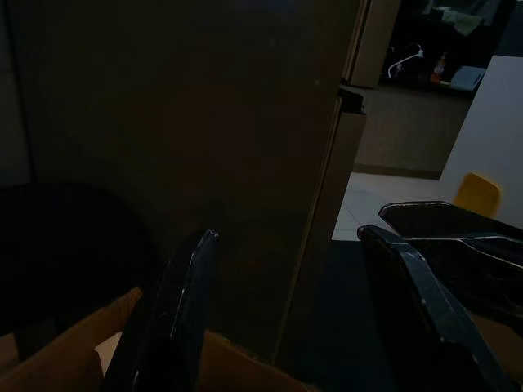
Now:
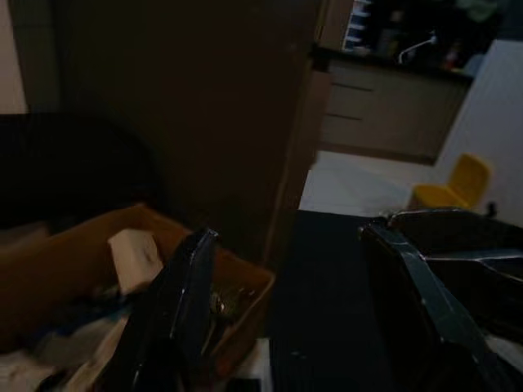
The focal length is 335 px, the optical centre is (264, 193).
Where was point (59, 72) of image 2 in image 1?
[23, 125]
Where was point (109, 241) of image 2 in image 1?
[97, 349]
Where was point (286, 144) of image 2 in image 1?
[308, 194]
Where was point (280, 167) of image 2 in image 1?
[301, 221]
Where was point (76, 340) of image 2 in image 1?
out of view
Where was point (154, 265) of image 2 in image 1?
hidden
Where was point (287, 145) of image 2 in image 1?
[309, 196]
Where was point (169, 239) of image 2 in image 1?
hidden
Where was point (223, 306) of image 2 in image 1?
out of view
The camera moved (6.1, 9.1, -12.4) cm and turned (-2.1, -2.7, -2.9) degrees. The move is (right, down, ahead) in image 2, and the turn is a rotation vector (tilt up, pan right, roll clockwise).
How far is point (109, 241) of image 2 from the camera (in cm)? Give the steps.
In image 1: (97, 349)
Lens distortion: small
Without the rotation = (97, 349) rotated by (2.1, 2.7, 2.9) degrees = (112, 323)
Parallax in y = 323 - 241 = 82 px
Pixels from centre = 323 - 193 = 130 px
Depth = (focal length * move down - pixels from centre * move ahead) / parallax = (335 * 9.1 - 130 * (-12.4)) / 82 = (3048.5 - (-1612)) / 82 = 4660.5 / 82 = 56.8 cm
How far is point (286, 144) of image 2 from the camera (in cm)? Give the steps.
In image 1: (308, 194)
Lens distortion: small
Without the rotation = (308, 194) rotated by (2.1, 2.7, 2.9) degrees = (324, 184)
Parallax in y = 184 - 144 = 40 px
Pixels from centre = 184 - 193 = -9 px
Depth = (focal length * move down - pixels from centre * move ahead) / parallax = (335 * 9.1 - (-9) * (-12.4)) / 40 = (3048.5 - 111.6) / 40 = 2936.9 / 40 = 73.4 cm
